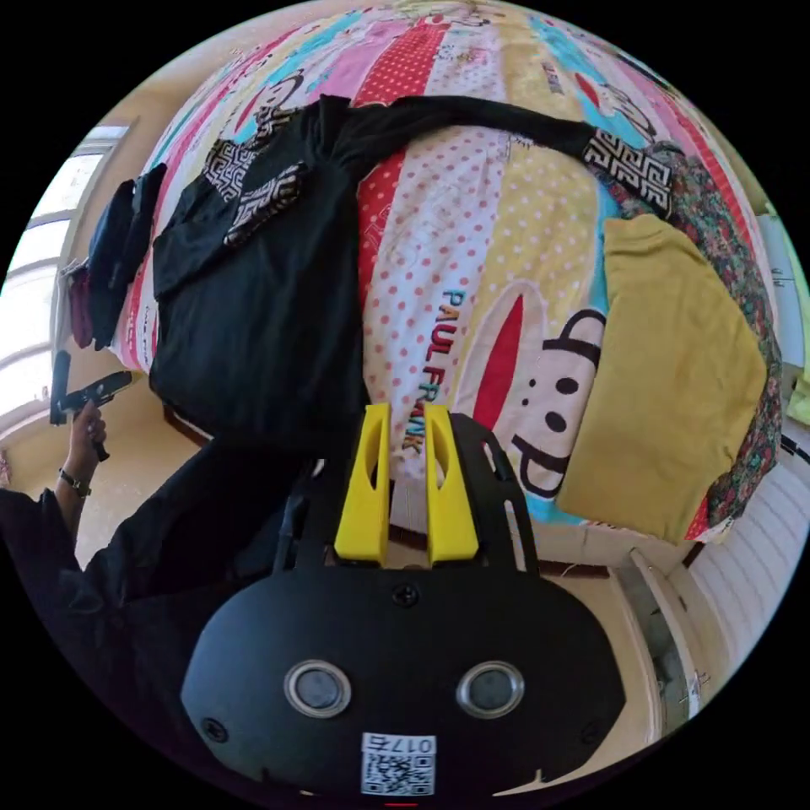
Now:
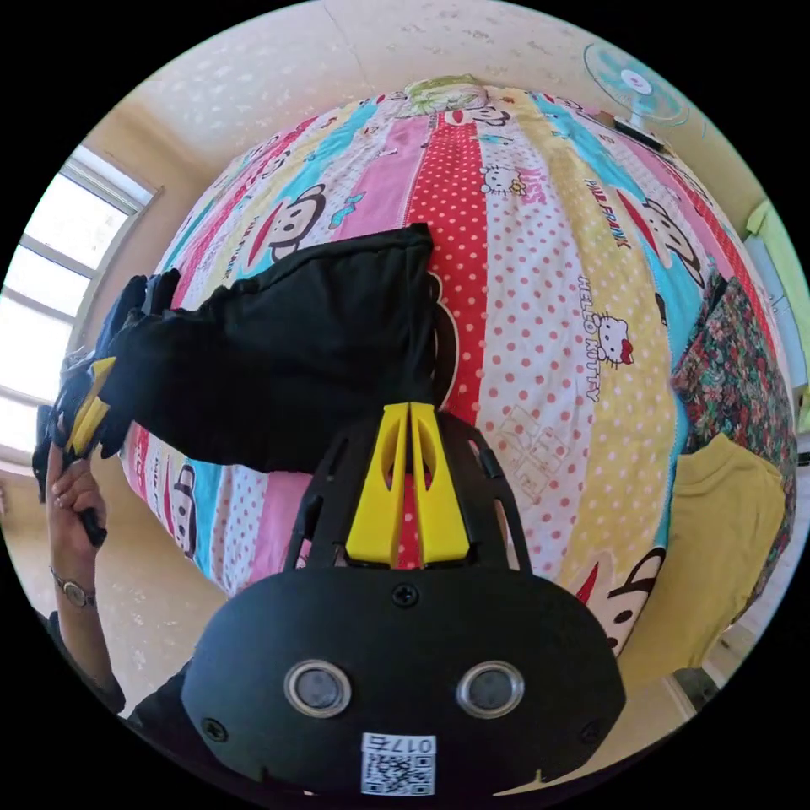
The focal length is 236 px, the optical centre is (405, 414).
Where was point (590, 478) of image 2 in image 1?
[500, 210]
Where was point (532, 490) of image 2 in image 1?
[444, 214]
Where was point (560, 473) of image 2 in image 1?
[470, 204]
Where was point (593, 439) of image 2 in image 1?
[502, 184]
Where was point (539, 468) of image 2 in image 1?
[450, 200]
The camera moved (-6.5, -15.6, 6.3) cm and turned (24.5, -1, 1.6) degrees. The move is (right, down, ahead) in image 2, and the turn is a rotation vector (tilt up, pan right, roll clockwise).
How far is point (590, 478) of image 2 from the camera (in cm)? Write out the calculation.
In image 1: (500, 210)
Lens distortion: too large to triangulate
Depth by eye ≈ 15.2 cm
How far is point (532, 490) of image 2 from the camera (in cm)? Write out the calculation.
In image 1: (444, 214)
Lens distortion: too large to triangulate
Depth by eye ≈ 16.5 cm
